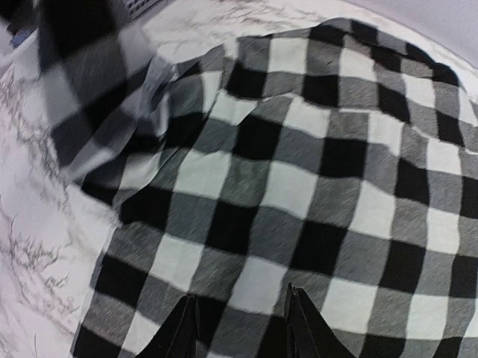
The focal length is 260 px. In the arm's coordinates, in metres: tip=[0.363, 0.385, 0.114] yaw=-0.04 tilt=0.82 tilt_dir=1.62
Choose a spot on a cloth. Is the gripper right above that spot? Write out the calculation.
Cloth: pixel (312, 165)
Spot straight below the gripper: (246, 290)
Gap right in the picture ≈ 0.057 m
Gap up in the picture ≈ 0.096 m
Picture right, in the arm's axes = (cos(yaw), sin(yaw)) = (cos(-0.04), sin(-0.04)) = (0.999, -0.040)
Picture up, in the arm's axes = (-sin(yaw), cos(yaw)) = (0.040, 0.999)
Move = gap right × picture right + gap up × picture up = 0.057 × (0.999, -0.040) + 0.096 × (0.040, 0.999) = (0.061, 0.094) m
New position = tip + move = (0.363, 0.385) + (0.061, 0.094) = (0.424, 0.479) m
Distance to move = √(0.061² + 0.094²) = 0.112 m
Lined up (within 0.02 m)? 0.112 ≥ 0.02, so no
